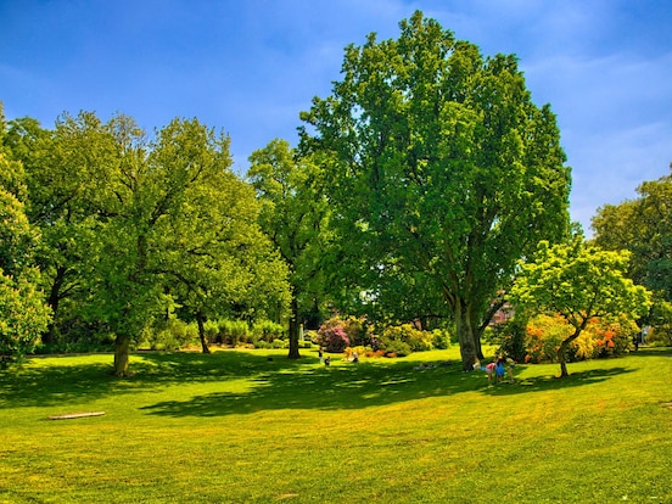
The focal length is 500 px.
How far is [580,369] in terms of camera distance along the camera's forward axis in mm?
23310

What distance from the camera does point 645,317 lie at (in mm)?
35966

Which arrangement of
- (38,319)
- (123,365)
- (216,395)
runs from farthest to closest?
(123,365)
(216,395)
(38,319)

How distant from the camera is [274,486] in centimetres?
854

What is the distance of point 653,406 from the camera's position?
12.8 m

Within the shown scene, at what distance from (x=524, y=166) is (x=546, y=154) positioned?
128 inches

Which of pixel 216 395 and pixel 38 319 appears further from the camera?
pixel 216 395

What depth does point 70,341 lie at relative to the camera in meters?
38.7

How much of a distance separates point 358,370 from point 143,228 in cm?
1607

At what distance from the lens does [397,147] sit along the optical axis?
26.7m

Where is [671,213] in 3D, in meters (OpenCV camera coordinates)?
(22.85, -2.62, 33.77)

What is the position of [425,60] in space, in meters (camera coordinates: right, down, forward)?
(4.86, -10.40, 27.01)

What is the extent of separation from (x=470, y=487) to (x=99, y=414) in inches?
557

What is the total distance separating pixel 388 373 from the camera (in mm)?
30455

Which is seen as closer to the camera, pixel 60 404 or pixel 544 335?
pixel 60 404

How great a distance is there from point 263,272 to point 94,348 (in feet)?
46.8

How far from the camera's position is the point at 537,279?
20.5 meters

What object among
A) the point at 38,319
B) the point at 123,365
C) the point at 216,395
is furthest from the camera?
the point at 123,365

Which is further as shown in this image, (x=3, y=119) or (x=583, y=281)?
(x=3, y=119)

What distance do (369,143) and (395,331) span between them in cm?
2452

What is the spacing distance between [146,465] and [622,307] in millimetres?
18037

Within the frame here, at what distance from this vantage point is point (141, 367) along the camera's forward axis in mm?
30667

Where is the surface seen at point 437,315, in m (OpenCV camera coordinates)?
(6.61, 4.15, 32.37)
